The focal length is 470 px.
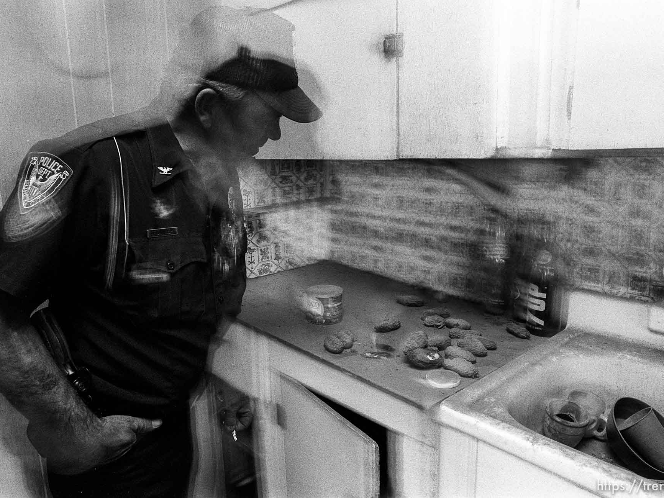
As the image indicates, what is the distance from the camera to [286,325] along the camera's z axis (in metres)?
1.22

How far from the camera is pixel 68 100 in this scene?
2.20 feet

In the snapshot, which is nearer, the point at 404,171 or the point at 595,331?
the point at 595,331

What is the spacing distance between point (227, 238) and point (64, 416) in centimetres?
44

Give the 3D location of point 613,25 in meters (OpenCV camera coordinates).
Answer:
(0.46, -0.36, 0.76)

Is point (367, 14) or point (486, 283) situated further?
point (486, 283)

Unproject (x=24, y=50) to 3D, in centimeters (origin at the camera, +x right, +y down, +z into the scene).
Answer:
(-40, -26, 63)

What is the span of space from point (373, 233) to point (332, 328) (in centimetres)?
50

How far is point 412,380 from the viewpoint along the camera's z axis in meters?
0.91

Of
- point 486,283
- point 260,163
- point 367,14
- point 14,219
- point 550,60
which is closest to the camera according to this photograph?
point 14,219

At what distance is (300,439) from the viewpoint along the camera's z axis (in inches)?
44.8

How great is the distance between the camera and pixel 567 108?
2.74 feet

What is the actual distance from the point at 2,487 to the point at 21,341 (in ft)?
0.72

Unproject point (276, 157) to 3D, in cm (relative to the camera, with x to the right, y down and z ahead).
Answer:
(-15, -25, 131)

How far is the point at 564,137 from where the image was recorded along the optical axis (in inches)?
33.4

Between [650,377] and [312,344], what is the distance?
0.70 meters

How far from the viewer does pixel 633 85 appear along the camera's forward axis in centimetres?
75

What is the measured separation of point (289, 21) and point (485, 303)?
854mm

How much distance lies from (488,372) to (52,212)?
81 cm

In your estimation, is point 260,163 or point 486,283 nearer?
point 486,283

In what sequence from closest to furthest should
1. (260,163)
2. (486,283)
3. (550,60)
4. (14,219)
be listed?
1. (14,219)
2. (550,60)
3. (486,283)
4. (260,163)

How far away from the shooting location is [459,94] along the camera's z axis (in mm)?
919

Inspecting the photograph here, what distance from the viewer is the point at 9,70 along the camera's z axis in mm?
617
